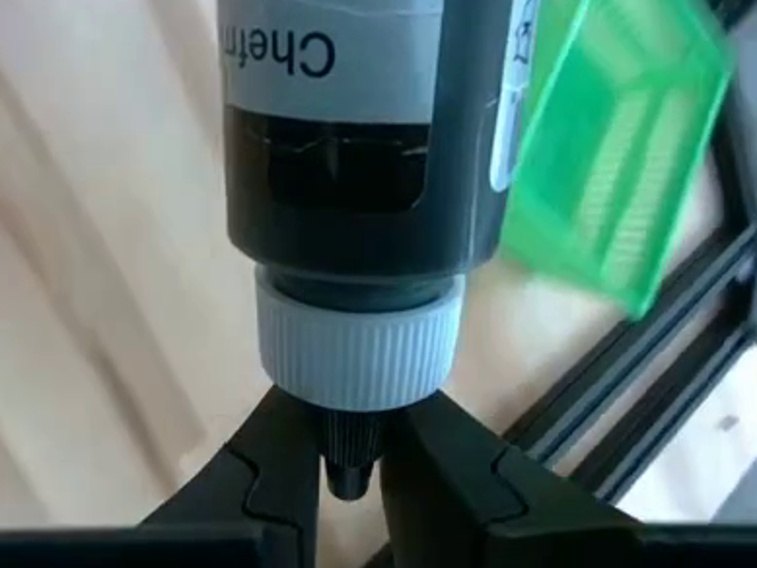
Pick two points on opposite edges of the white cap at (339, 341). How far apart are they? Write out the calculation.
Real size ≈ 2.6 cm
Opposite edges: (259, 338), (453, 346)
Size in the image = √((453 − 259)² + (346 − 338)²) = 194 px
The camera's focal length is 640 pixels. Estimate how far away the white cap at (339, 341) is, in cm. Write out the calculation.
Depth = focal length × real size / size in the image = 640 × 2.6 / 194 = 8.6 cm
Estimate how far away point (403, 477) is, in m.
0.082
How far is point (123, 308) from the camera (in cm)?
22.5
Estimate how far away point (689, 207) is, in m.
0.416
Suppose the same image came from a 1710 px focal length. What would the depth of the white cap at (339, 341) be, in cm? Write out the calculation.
Depth = focal length × real size / size in the image = 1710 × 2.6 / 194 = 22.9 cm
